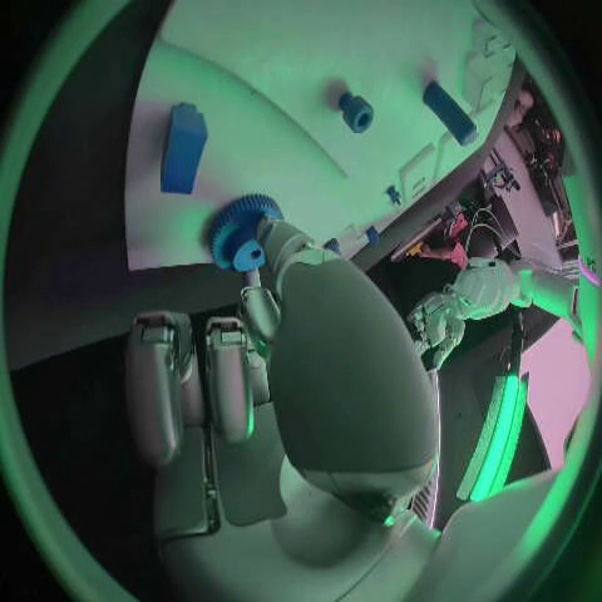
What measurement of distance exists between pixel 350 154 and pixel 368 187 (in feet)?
0.23

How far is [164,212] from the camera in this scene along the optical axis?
0.07 m

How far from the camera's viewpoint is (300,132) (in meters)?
0.07

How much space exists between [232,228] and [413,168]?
0.20 m

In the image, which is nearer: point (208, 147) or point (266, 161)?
point (208, 147)

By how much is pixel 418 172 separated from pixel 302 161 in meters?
0.17

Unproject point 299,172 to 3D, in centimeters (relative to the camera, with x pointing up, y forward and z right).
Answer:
(6.9, 10.0, 0.2)

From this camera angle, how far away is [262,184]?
0.315 ft

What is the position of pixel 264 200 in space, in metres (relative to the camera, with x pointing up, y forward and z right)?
(0.054, 0.103, -0.021)

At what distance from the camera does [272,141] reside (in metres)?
0.07

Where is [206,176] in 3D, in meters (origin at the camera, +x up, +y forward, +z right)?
(0.052, 0.071, -0.046)

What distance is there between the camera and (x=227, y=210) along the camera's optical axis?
3.80 inches

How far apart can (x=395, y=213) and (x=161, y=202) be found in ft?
1.14

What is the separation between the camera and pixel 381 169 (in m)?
0.14

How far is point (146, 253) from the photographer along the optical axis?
8.6 centimetres

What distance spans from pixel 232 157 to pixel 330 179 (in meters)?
0.08

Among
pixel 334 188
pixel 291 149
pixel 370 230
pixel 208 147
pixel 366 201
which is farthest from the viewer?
pixel 370 230

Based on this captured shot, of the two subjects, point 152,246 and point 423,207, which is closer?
point 152,246

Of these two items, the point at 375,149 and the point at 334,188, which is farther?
the point at 334,188

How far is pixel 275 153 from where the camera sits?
7.9cm

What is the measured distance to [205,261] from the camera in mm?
132

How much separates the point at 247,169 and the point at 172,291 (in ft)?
0.40

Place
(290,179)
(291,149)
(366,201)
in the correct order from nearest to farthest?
1. (291,149)
2. (290,179)
3. (366,201)
